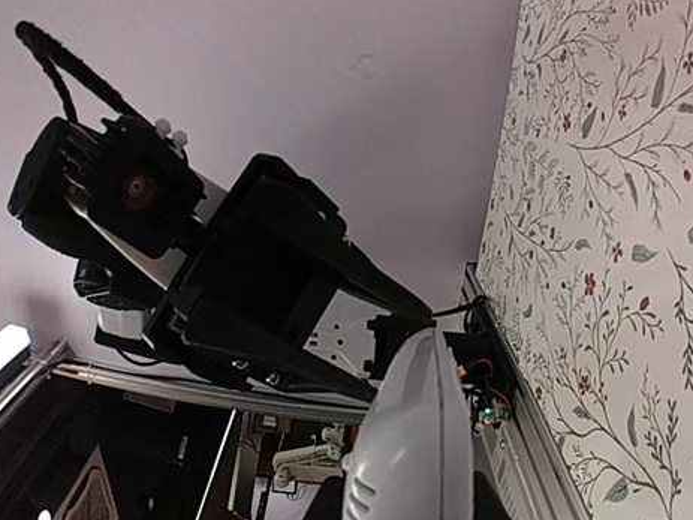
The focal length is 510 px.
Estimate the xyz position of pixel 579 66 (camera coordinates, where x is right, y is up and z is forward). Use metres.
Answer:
(0.208, 0.173, 0.402)

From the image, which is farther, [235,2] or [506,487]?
[235,2]

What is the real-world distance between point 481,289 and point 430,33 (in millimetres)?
370

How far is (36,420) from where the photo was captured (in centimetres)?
311.3

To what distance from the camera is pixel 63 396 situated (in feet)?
11.338

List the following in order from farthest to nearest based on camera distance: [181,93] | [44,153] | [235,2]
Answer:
1. [181,93]
2. [235,2]
3. [44,153]

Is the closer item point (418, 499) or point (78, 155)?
point (418, 499)

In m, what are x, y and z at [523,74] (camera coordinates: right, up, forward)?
(0.215, 0.229, 0.574)

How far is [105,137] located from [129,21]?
67.7 centimetres

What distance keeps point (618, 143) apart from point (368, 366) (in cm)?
35.0

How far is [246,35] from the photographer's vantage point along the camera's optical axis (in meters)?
0.685

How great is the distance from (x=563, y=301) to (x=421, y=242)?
38.6cm

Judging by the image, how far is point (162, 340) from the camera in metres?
0.213

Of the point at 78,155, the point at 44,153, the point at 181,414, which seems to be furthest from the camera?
the point at 181,414

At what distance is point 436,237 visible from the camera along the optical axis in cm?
77.8

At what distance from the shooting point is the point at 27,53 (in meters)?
0.698

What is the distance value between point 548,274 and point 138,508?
16.645 ft

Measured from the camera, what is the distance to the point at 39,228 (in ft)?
0.741

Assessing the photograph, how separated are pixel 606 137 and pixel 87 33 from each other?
75.0 cm

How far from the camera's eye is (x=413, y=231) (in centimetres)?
77.8

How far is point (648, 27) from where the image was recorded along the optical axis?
28.3 centimetres

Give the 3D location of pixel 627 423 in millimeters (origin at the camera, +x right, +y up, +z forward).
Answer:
(175, -106, 279)

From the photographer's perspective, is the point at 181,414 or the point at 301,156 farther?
the point at 181,414
